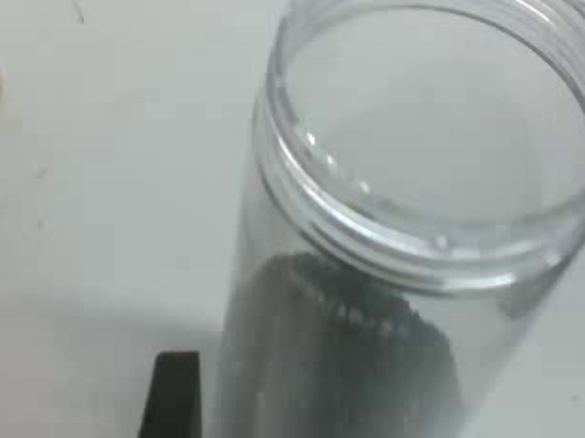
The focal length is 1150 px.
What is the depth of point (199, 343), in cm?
36.0
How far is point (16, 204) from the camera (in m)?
0.379
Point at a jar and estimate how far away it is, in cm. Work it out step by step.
Position in the image: (446, 103)
Opposite edges: (246, 183), (545, 291)
Size in pixels = sqrt((545 - 246)^2 + (291 - 183)^2) = 318 px
Real size ≈ 5.7 cm
Depth = focal length * real size / size in pixels = 1150 * 5.7 / 318 = 20.6 cm
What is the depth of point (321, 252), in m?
0.196
